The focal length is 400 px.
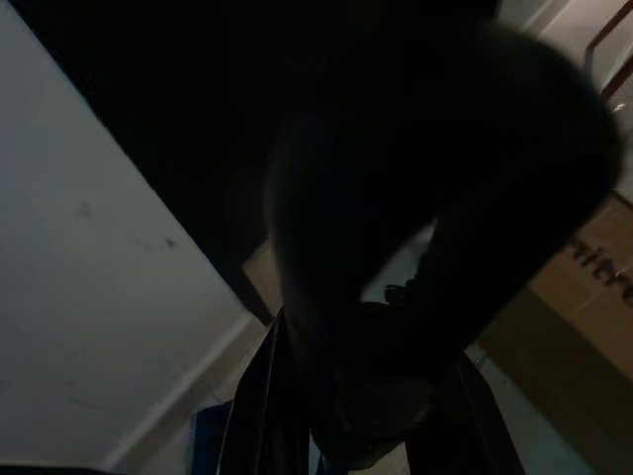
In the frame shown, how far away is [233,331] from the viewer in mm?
733

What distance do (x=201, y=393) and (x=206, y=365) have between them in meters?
0.07

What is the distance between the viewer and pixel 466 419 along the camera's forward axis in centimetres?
6.8

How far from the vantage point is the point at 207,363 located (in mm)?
730

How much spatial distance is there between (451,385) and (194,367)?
0.72 m

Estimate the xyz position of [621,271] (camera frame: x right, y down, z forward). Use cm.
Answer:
(37.4, 4.5, 49.0)

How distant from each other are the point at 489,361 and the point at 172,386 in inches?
22.67

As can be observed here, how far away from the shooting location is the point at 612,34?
1.02m

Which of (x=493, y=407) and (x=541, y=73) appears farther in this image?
(x=493, y=407)

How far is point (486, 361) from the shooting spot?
73.9 centimetres

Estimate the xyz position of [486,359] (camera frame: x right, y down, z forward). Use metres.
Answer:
(0.311, 0.231, 0.737)

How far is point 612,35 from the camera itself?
102.2cm

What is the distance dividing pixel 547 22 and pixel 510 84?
1.31 meters

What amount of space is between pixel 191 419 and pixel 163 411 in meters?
0.07

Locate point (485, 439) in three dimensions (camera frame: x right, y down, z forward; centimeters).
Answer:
(2.7, 3.3, 6.4)

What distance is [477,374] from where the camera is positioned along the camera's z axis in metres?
0.08

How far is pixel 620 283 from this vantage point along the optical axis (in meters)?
0.48

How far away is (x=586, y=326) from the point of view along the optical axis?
0.47 meters
